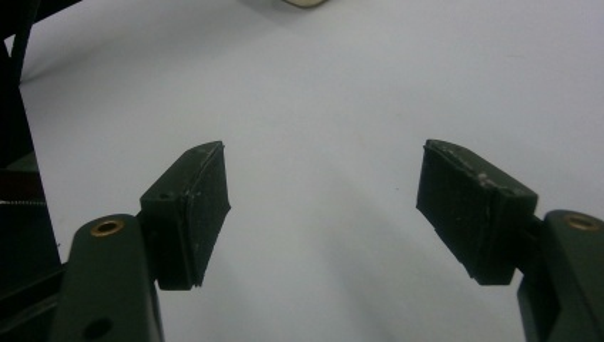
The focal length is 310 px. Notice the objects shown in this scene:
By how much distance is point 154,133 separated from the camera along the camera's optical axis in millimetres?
255

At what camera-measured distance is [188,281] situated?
0.076 m

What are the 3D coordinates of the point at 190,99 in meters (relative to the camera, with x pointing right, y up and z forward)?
(-0.098, 0.063, 0.272)

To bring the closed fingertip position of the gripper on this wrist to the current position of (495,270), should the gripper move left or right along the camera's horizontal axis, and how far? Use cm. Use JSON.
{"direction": "right", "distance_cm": 4.0}

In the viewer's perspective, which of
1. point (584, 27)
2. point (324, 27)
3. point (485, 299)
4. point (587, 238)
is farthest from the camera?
point (324, 27)

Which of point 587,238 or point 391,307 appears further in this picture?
point 391,307

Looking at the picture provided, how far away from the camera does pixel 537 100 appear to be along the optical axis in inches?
7.75

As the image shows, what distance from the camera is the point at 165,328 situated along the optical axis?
0.528 feet

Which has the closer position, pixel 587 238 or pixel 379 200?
pixel 587 238

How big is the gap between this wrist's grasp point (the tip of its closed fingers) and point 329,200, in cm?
7.5

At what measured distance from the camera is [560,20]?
9.28 inches

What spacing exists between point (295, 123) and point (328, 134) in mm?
28

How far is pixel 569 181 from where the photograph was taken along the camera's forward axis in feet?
0.531

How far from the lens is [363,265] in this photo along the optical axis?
159mm

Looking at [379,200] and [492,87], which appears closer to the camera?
[379,200]

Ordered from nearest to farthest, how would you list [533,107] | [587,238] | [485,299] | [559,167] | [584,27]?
[587,238] < [485,299] < [559,167] < [533,107] < [584,27]

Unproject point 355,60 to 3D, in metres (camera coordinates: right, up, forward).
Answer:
(0.045, 0.092, 0.257)

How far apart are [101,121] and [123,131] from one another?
0.110 ft

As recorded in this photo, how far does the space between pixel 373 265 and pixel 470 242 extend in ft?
0.276

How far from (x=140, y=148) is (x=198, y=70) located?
0.096 meters

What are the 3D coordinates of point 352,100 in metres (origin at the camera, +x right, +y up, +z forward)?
(0.038, 0.052, 0.231)

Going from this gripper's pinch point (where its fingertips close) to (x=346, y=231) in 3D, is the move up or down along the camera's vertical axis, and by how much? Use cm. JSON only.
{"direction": "down", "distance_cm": 2.7}

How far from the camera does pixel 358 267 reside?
0.159 m

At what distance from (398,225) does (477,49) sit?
0.164m

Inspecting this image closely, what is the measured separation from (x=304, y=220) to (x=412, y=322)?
76mm

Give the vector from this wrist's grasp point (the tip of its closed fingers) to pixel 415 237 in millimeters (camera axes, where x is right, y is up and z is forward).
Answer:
(51, -28, 50)

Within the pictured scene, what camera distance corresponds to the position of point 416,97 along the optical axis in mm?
219
